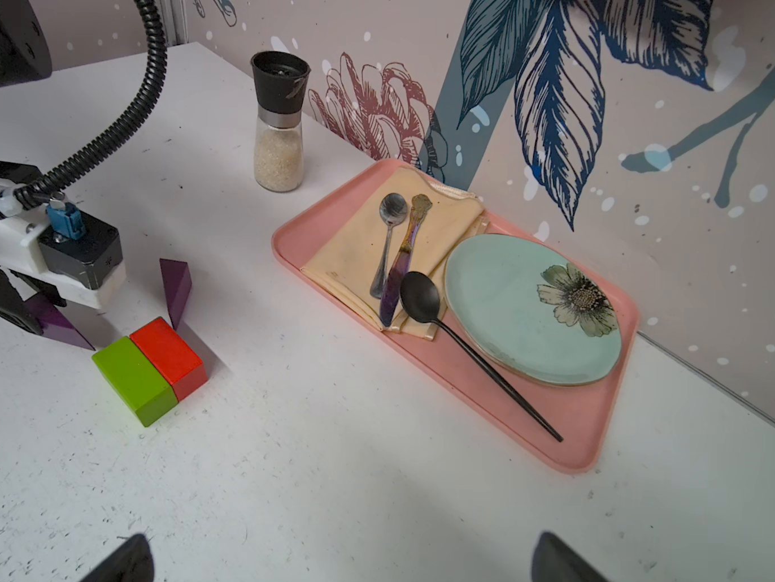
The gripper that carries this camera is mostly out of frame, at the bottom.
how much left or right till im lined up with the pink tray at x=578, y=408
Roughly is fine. 23 cm right
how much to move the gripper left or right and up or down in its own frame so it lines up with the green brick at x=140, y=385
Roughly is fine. 16 cm left, 7 cm down
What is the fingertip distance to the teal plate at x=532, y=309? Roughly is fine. 40 cm
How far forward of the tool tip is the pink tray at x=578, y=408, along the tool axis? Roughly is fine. 24 cm
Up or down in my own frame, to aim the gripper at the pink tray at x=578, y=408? down
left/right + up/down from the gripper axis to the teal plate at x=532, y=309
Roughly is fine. 21 cm right, 8 cm down
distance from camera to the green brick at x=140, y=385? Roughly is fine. 29 cm
